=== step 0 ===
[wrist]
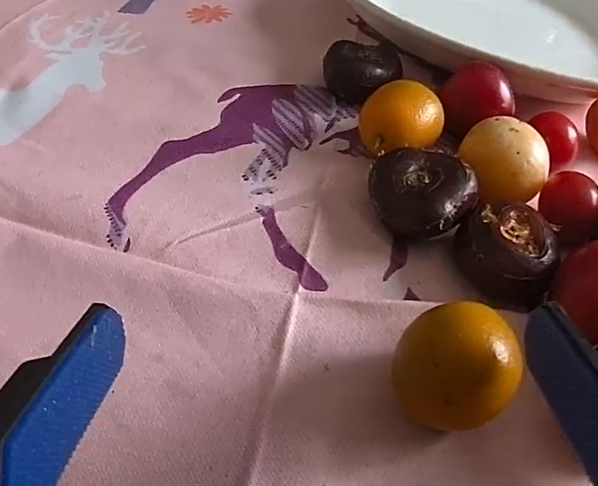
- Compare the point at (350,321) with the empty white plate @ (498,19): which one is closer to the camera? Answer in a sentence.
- Between the empty white plate @ (498,19) and the point at (350,321), the nearer to the camera turns out to be the point at (350,321).
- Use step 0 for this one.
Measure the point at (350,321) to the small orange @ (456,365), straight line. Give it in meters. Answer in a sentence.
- The real-world distance between the point at (350,321) and the small orange @ (456,365) is approximately 0.048 m.
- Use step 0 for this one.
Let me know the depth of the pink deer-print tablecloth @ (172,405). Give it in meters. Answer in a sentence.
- The camera sees the pink deer-print tablecloth @ (172,405) at a depth of 0.140 m.
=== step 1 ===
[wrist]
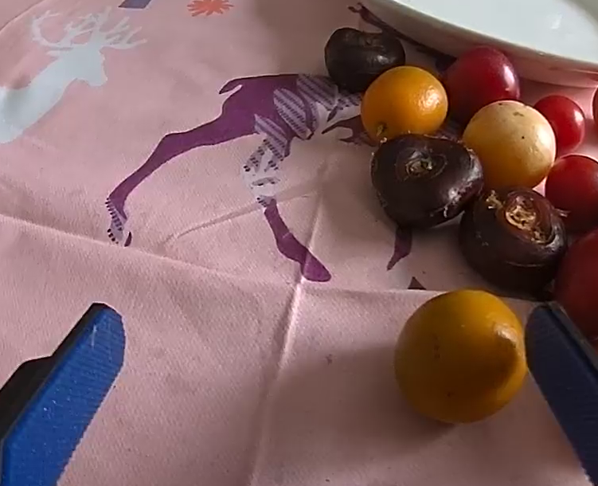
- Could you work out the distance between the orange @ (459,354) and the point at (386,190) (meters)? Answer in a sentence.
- In the real scene, the orange @ (459,354) and the point at (386,190) are separated by 0.079 m, point to point.
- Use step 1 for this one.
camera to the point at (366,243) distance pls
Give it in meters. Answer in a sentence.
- The z-distance from the camera to the point at (366,243) is 0.180 m.
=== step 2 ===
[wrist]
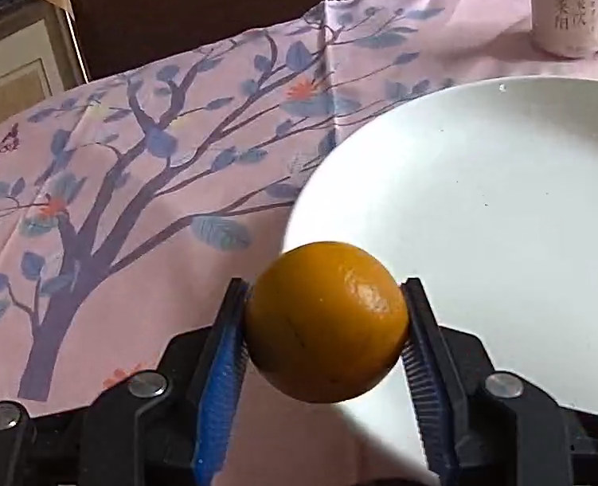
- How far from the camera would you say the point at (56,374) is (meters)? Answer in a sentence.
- The range from the camera to the point at (56,374) is 0.237 m.
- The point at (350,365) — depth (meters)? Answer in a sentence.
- The point at (350,365) appears at a camera distance of 0.098 m.
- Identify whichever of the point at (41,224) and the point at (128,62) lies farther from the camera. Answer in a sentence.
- Ranking the point at (41,224) and the point at (128,62) by depth, the farther comes out as the point at (128,62).
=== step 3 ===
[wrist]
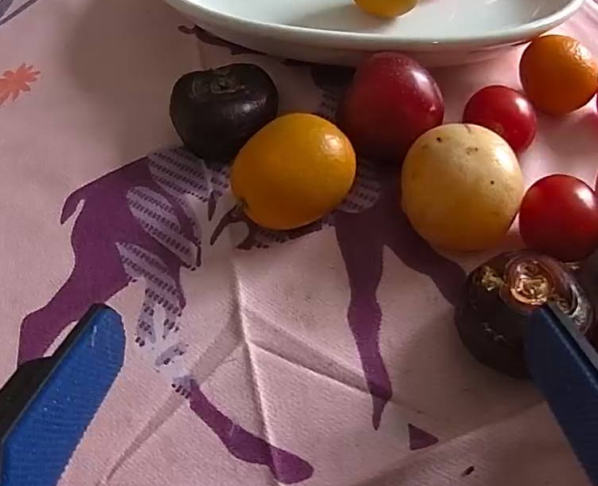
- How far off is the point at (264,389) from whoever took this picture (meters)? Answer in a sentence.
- From where the picture was taken, the point at (264,389) is about 0.137 m away.
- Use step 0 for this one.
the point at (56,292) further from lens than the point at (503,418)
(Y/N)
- Y
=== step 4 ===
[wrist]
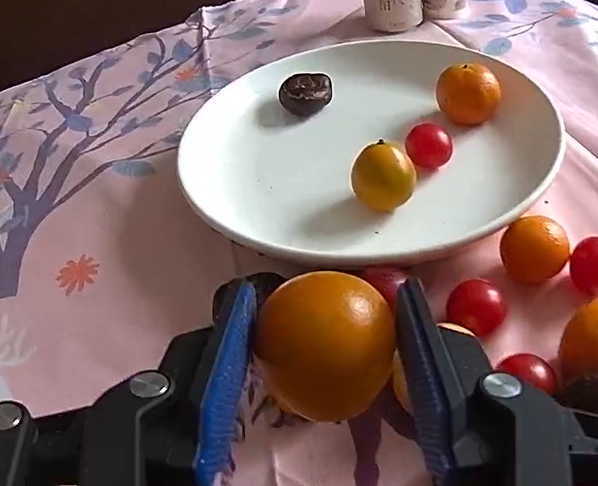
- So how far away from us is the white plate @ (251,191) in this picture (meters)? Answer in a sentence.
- Relative to the camera, the white plate @ (251,191) sits at a depth of 0.320 m.
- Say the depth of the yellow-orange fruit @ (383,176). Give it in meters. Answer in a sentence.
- The camera is separated from the yellow-orange fruit @ (383,176) by 0.267 m.
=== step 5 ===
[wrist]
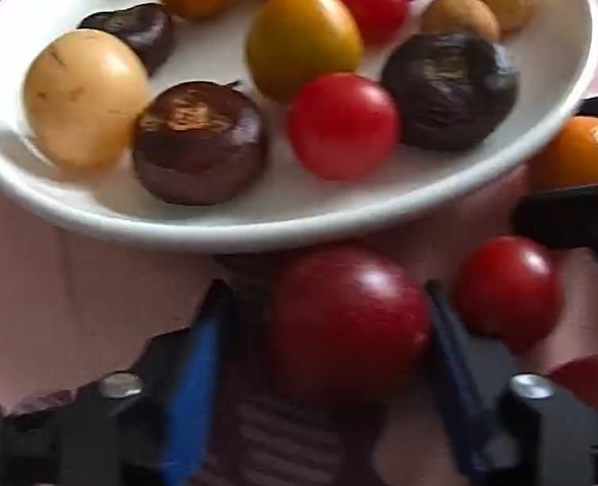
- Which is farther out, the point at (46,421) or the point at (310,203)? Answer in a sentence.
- Between the point at (46,421) and the point at (310,203), the one lying at greater depth is the point at (310,203).
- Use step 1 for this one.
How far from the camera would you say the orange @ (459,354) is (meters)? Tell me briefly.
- The camera depth at the orange @ (459,354) is 0.117 m.
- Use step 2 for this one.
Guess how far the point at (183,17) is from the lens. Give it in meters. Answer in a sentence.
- The z-distance from the camera to the point at (183,17) is 1.010 m.
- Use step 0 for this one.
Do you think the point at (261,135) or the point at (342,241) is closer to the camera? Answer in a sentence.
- Of the point at (261,135) and the point at (342,241), nearest the camera position is the point at (342,241).
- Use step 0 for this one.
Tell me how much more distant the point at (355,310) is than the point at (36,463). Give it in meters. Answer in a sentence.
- The front-to-back separation from the point at (36,463) back to the point at (355,310) is 0.089 m.
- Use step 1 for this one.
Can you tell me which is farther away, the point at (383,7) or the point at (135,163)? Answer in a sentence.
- Checking the point at (383,7) against the point at (135,163), the farther from the camera turns out to be the point at (383,7).
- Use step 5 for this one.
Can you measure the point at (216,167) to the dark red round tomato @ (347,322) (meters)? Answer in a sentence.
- The Euclidean distance from the point at (216,167) to the dark red round tomato @ (347,322) measures 0.058 m.
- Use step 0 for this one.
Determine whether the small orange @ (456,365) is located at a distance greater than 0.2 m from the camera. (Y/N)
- N
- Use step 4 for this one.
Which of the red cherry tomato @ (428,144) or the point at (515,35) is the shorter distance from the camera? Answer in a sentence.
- In the depth comparison of the red cherry tomato @ (428,144) and the point at (515,35), the closer one is the red cherry tomato @ (428,144).
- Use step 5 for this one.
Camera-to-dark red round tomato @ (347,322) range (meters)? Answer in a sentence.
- In camera coordinates, the dark red round tomato @ (347,322) has a depth of 0.096 m.
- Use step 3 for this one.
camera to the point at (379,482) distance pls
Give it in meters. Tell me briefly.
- The camera depth at the point at (379,482) is 0.117 m.
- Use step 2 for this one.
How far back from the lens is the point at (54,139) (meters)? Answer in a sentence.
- As far as I can tell, the point at (54,139) is 0.450 m from the camera.
